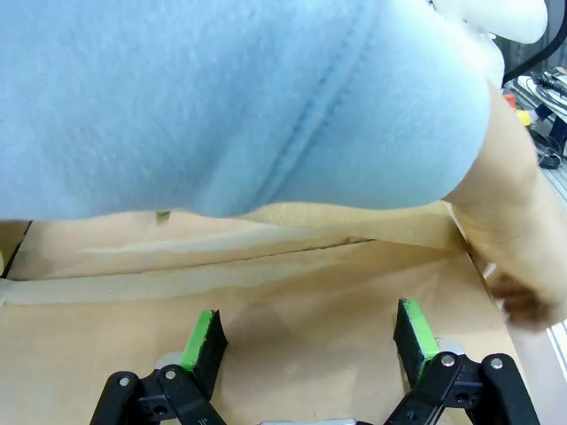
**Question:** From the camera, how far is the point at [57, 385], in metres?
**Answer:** 0.132 metres.

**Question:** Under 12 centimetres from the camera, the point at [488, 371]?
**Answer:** Yes.

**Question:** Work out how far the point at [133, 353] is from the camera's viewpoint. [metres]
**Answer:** 0.141 metres.

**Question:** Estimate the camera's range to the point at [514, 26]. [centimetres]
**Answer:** 34.7 centimetres.

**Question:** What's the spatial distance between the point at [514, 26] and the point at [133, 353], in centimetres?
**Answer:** 61.5 centimetres.

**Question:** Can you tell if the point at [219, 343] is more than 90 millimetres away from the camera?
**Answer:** Yes.

